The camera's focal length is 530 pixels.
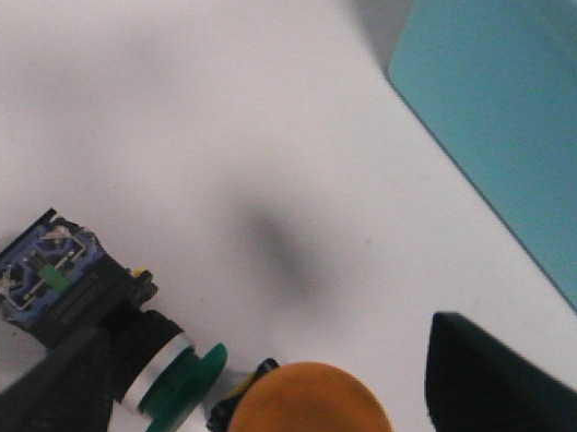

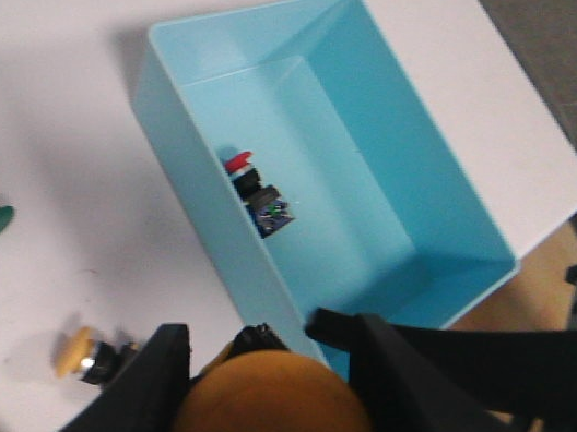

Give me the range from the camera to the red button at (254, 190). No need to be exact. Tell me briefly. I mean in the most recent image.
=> Somewhere near 503 mm.
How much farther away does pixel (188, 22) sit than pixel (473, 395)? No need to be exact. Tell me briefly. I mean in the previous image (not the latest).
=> Close to 159 mm.
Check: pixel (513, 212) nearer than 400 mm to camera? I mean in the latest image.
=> No
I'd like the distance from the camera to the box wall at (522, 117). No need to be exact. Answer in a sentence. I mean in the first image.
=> The box wall at (522, 117) sits about 191 mm away.
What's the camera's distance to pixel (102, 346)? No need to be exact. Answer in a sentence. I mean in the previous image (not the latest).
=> It's about 100 mm away.
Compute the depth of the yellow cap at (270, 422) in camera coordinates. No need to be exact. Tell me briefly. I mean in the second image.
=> Close to 86 mm.
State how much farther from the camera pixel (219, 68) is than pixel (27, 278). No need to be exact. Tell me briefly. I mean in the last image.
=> by 127 mm
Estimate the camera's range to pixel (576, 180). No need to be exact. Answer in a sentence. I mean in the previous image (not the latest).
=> That's 186 mm.
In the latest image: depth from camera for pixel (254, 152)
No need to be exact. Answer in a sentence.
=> It's roughly 536 mm from the lens.
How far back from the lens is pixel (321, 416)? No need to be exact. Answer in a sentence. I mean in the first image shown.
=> The camera is 126 mm from pixel (321, 416).
